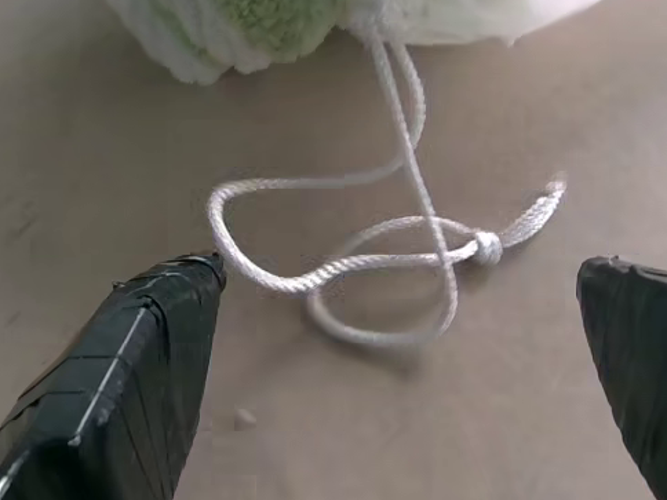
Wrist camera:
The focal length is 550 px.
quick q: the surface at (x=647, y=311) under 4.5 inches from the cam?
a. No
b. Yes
b
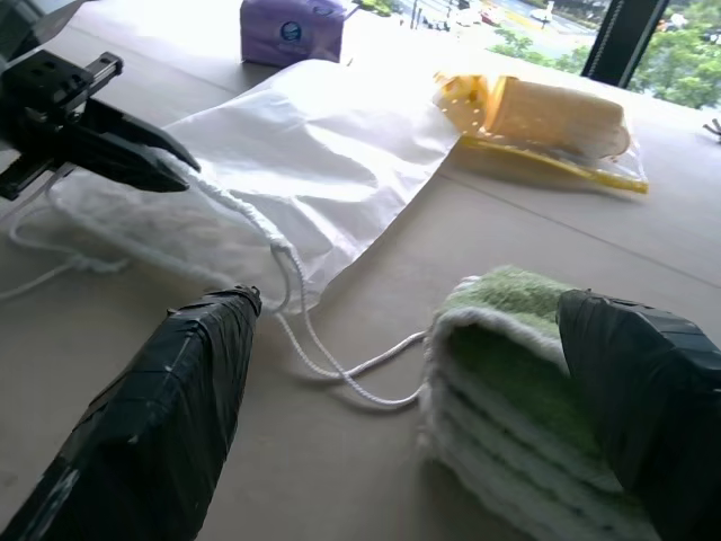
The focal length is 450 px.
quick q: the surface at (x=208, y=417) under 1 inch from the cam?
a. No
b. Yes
a
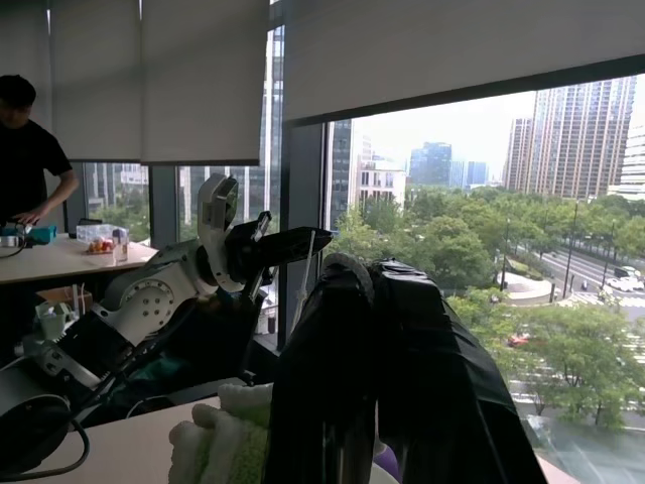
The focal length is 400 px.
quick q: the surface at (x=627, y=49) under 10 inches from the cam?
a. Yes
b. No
b
